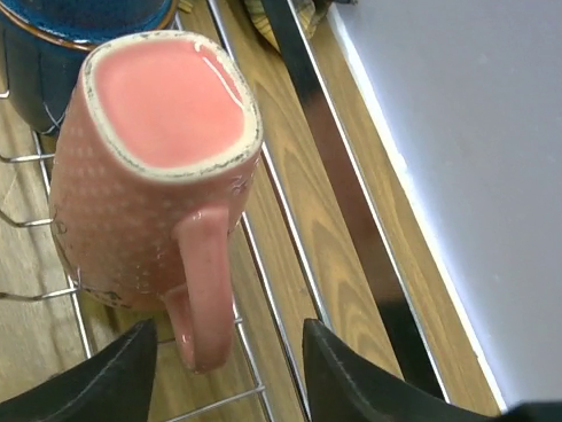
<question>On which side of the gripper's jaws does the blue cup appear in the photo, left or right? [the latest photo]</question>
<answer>Left.</answer>
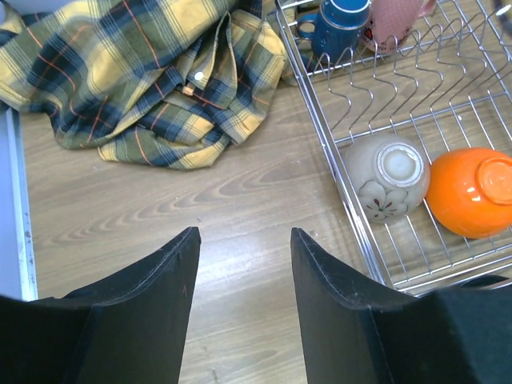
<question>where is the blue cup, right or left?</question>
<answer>Right.</answer>
